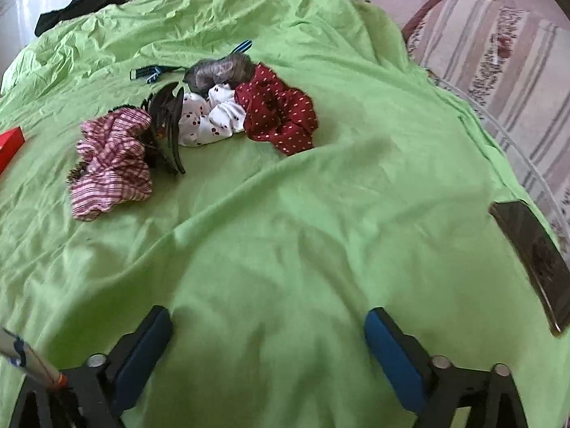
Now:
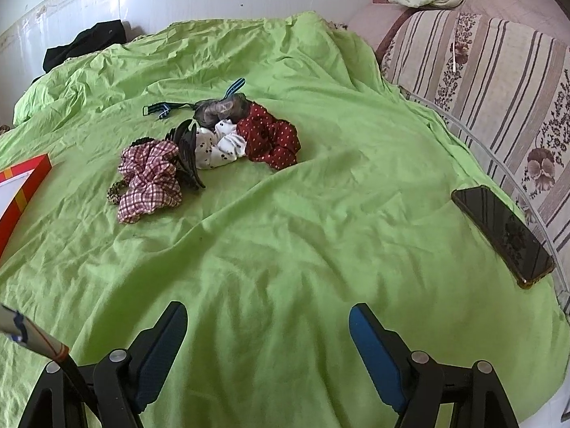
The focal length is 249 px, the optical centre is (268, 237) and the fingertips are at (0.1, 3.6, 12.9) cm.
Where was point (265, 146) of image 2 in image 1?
[272, 121]
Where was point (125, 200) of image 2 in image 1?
[76, 192]
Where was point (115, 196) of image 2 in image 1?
[75, 182]
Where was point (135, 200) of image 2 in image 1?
[87, 193]
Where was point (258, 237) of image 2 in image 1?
[253, 257]
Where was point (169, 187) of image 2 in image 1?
[135, 173]
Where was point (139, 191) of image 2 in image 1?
[93, 180]
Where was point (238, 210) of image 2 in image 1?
[226, 213]
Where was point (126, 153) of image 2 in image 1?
[85, 126]
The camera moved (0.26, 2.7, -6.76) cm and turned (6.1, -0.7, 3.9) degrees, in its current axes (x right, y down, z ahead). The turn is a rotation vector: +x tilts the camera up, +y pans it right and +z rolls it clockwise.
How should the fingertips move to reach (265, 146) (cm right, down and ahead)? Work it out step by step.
Match in image 1: (272, 121)
Lens distortion: small
Corrected for the turn = (272, 121) rotated by (-6.1, 0.7, -3.9) degrees = (268, 152)
Disparity in y = 152 - 146 = 6 px, too small to triangulate
Estimated depth ≈ 25.5 cm
Right of the camera ≈ -0.3 cm
Down from the camera ≈ -9.8 cm
From the fingertips = (right, down, depth) - fingertips = (-0.3, -9.8, 25.5) - (0.1, 3.6, 12.9) = (-0.4, -13.4, 12.6) cm
Between the fingers? no
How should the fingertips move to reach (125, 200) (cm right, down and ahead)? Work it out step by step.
Match in image 1: (76, 192)
Lens distortion: too large to triangulate
Estimated depth ≈ 20.5 cm
Right of the camera ≈ -13.5 cm
Down from the camera ≈ -3.6 cm
From the fingertips = (right, down, depth) - fingertips = (-13.5, -3.6, 20.5) - (0.1, 3.6, 12.9) = (-13.6, -7.2, 7.6) cm
Between the fingers? no
